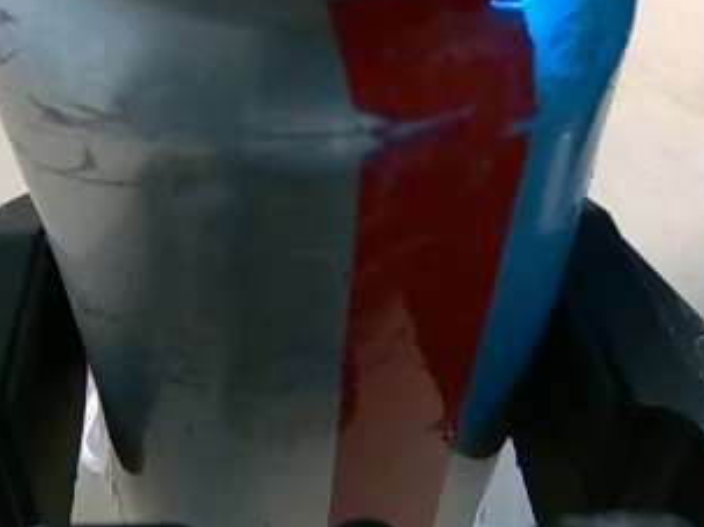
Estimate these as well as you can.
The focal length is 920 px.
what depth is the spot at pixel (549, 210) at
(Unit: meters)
That's 0.076 meters.
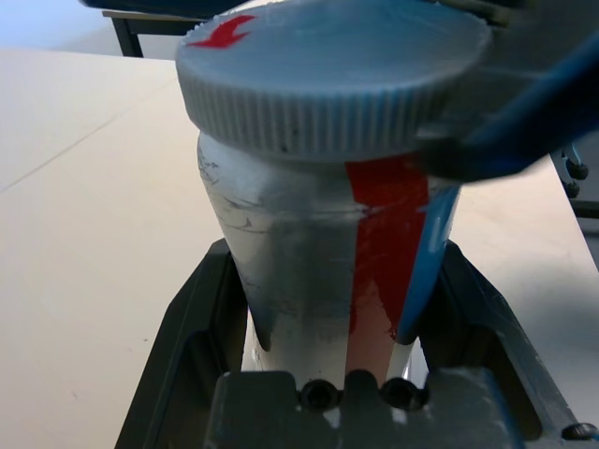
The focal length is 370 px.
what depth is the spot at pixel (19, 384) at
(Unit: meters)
That's 0.228 meters.
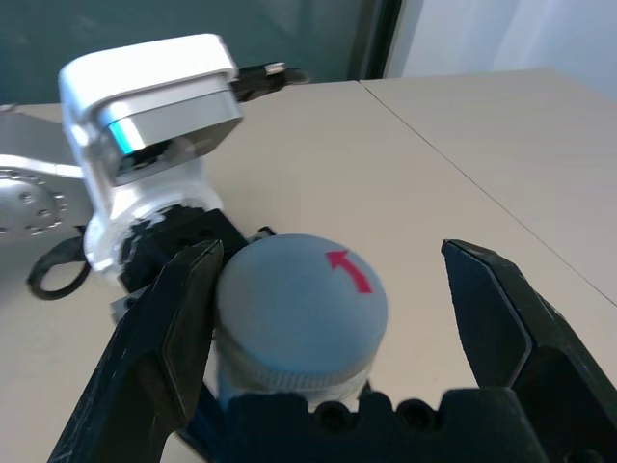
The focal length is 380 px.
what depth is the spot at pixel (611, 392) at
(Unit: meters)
That's 0.066 meters.
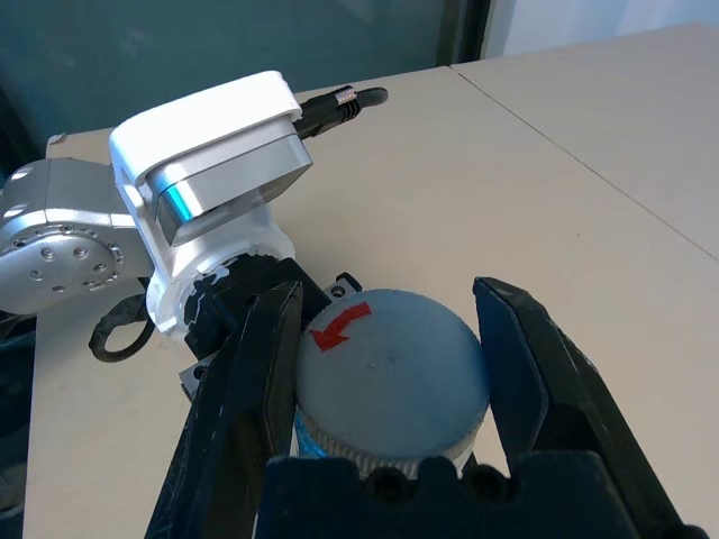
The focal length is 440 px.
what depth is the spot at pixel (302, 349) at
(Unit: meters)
That's 0.111 meters.
